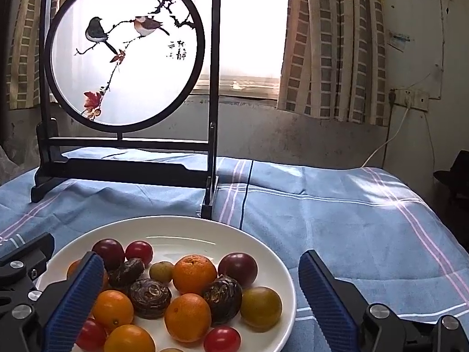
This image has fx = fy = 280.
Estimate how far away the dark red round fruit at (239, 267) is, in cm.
28.7
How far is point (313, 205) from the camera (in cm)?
48.6
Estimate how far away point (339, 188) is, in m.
0.556
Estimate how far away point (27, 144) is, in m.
1.129
